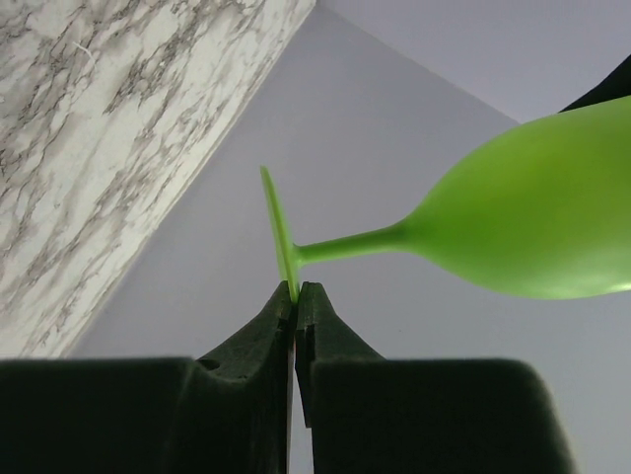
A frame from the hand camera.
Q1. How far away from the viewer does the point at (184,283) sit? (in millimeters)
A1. I'd say 704 millimeters.

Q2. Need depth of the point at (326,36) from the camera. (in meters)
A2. The point at (326,36) sits about 0.873 meters away.

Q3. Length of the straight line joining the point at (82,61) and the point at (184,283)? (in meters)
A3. Approximately 0.456 meters.

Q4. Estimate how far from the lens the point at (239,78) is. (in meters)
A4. The camera is 0.662 meters from the point at (239,78).

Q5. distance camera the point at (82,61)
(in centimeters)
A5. 31.0 centimeters.

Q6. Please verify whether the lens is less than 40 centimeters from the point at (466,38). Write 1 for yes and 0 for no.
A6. 0

